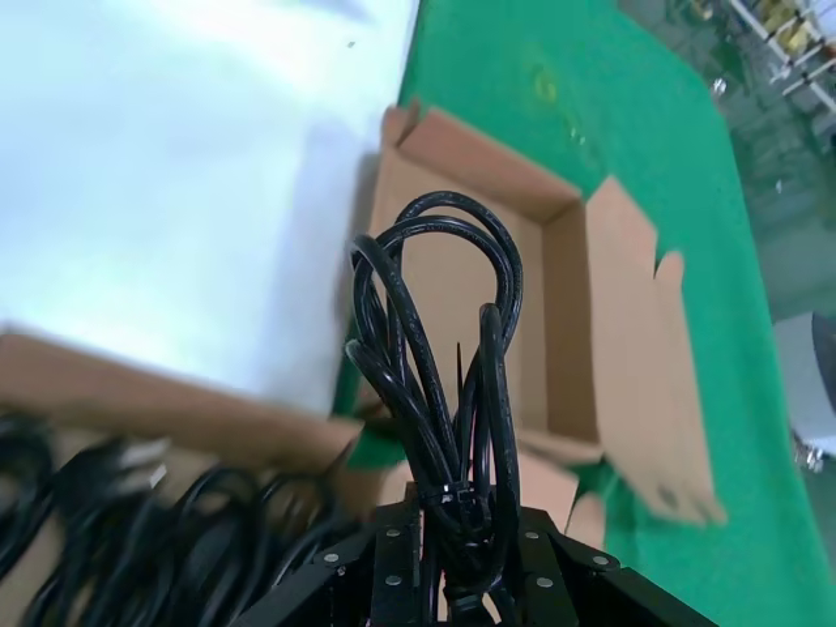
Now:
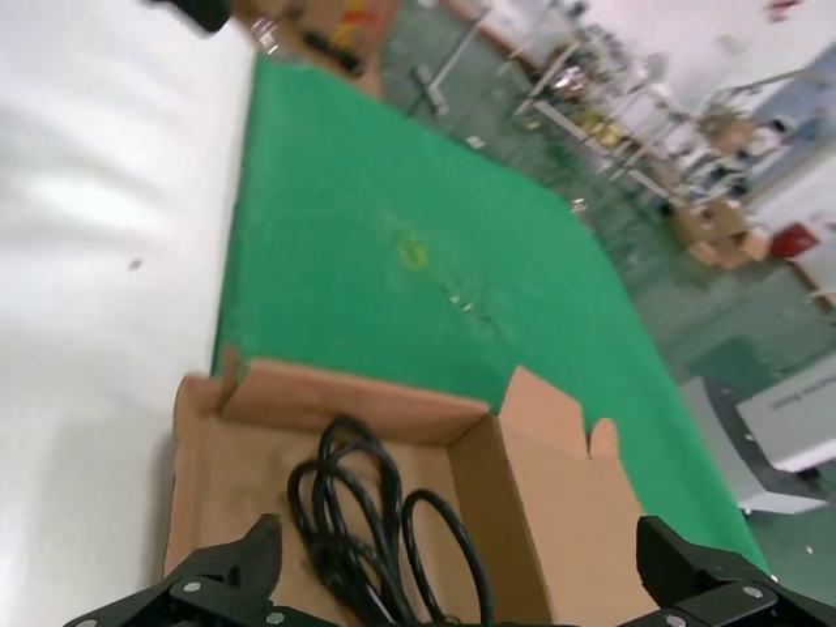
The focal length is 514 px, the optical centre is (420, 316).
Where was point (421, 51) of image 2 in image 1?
out of view
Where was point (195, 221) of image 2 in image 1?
[390, 22]
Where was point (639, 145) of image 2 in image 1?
[831, 54]
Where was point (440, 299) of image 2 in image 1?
[561, 128]
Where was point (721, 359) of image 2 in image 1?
out of view
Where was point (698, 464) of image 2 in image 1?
[753, 323]
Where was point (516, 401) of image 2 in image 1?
[603, 201]
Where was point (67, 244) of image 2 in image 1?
[312, 20]
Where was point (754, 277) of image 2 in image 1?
out of view
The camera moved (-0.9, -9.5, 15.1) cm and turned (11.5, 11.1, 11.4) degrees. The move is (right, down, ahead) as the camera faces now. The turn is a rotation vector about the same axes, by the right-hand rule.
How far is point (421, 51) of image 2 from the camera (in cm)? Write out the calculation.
Match in image 1: out of view, so can't triangulate
Estimated depth ≈ 376.7 cm
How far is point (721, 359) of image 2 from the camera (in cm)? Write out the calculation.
Match in image 1: out of view, so can't triangulate
Estimated depth ≈ 325.0 cm
